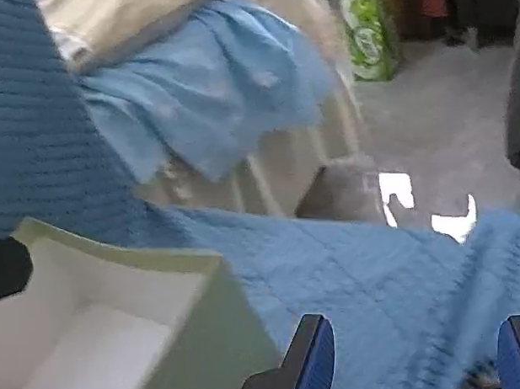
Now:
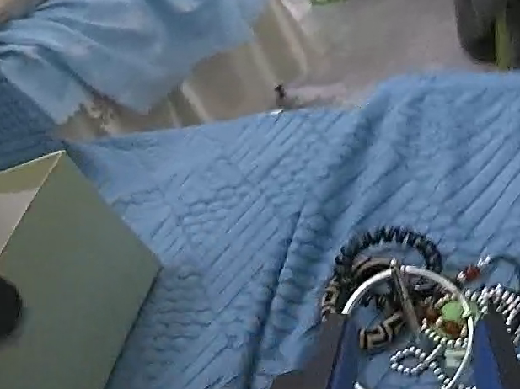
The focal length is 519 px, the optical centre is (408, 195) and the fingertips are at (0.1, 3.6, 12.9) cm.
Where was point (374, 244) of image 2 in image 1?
[493, 367]
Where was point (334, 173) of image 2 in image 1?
[453, 299]
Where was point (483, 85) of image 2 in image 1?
out of view
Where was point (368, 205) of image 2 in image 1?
[484, 331]
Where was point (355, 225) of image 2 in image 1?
[473, 347]
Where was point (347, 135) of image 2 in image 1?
[462, 265]
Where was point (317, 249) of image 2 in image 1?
[441, 365]
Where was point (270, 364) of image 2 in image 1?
out of view
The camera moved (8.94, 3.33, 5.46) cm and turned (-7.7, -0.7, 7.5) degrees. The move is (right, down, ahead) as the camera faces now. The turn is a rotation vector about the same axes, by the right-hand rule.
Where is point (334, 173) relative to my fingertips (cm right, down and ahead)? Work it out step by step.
Match in image 1: (453, 299)
Lens distortion: small
Corrected for the turn = (453, 299) rotated by (7.7, 0.7, -7.5) degrees = (467, 221)
Disparity in x = 467 − 334 = 133 px
Pixels from centre = 467 − 408 = 59 px
Depth = (focal length × move right − pixels from centre × move ahead) / disparity = (519 × 8.94 − 59 × 5.46) / 133 = (4639.86 − 322.14) / 133 = 4317.72 / 133 = 32.5 cm
Right of the camera = (x − centre x) × depth / focal length = (334 − 408) × 32.5 / 519 = -4.6 cm
Down from the camera = (y − centre y) × depth / focal length = (173 − 195) × 32.5 / 519 = -1.4 cm
Offset = (right, down, depth) − fingertips = (-4.6, -1.4, 32.5) − (0.1, 3.6, 12.9) = (-4.7, -5.0, 19.6) cm
Between the fingers? no
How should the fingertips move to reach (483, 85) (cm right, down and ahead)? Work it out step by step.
Match in image 1: out of view, so can't triangulate
Estimated depth ≈ 36.4 cm
Right of the camera ≈ 5.4 cm
Down from the camera ≈ -7.9 cm
Offset = (right, down, depth) − fingertips = (5.4, -7.9, 36.4) − (0.1, 3.6, 12.9) = (5.3, -11.5, 23.5) cm
Between the fingers? no
